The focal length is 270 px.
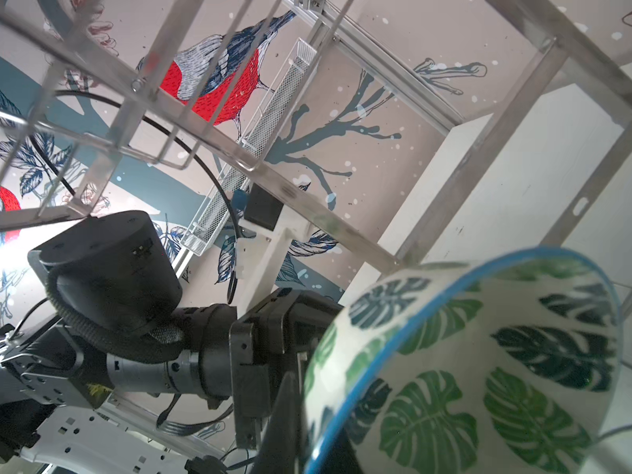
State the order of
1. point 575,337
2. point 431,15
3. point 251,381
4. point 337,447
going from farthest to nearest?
point 431,15 → point 251,381 → point 575,337 → point 337,447

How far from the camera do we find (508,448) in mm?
115

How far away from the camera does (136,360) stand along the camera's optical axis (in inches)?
6.91

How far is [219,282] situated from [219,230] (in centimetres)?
13.8

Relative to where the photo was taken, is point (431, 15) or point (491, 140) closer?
point (491, 140)

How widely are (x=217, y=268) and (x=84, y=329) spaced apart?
52.5 cm

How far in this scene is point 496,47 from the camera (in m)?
0.426

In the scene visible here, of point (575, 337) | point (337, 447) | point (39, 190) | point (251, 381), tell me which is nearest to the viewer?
point (337, 447)

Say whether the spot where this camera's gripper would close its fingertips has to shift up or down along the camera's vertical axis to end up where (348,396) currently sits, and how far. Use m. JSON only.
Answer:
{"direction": "up", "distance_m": 0.017}

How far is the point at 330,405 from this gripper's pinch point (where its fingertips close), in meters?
0.038

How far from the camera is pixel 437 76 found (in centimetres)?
55.7

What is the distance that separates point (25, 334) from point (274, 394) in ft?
0.836

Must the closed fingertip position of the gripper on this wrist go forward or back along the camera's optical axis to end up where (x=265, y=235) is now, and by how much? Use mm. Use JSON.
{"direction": "forward", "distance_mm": 86}

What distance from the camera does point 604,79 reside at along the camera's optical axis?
16.0cm

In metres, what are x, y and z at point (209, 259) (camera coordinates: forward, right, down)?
(0.666, -0.271, 0.054)

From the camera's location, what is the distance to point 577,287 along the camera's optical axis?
0.312 feet

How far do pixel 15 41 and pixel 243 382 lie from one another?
2.863 ft

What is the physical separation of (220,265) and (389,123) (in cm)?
52.9

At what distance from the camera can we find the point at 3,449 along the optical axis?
0.287m

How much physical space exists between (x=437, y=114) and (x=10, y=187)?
3.316 feet

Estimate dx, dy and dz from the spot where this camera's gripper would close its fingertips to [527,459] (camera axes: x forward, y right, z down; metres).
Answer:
(0.016, 0.089, 0.034)

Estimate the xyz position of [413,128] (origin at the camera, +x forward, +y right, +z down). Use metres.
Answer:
(0.648, 0.234, -0.245)

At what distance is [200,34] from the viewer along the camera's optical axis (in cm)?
57.7

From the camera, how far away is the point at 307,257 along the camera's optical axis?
2.241 ft

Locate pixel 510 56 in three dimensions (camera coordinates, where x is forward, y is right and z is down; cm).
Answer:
(42.3, 30.2, -26.4)

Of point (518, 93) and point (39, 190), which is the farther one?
point (39, 190)

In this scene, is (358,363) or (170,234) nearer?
(358,363)
